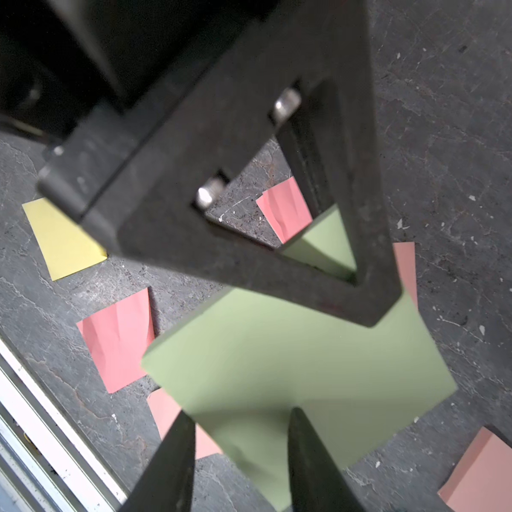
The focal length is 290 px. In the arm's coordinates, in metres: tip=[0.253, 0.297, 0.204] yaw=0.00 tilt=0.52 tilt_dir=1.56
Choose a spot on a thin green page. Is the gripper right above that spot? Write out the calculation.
Thin green page: at (258, 356)
Spot straight below the gripper: (247, 420)
Offset right in the image ~ 0.003 m
Offset up in the image ~ 0.022 m
Image right, in the arm's axes = (cos(yaw), sin(yaw)) = (cos(0.00), sin(0.00)) = (1.000, 0.000)
Image up, in the arm's axes = (-sin(yaw), cos(yaw)) = (0.000, 1.000)
Move = offset right * image right + offset up * image up = 0.003 * (1.000, 0.000) + 0.022 * (0.000, 1.000) = (0.003, 0.022) m
Goal = tip + move = (0.253, 0.297) + (0.003, 0.022) = (0.256, 0.319) m
Length of the move = sqrt(0.003**2 + 0.022**2) = 0.022 m
Lined up (within 0.02 m)? 0.022 >= 0.02, so no
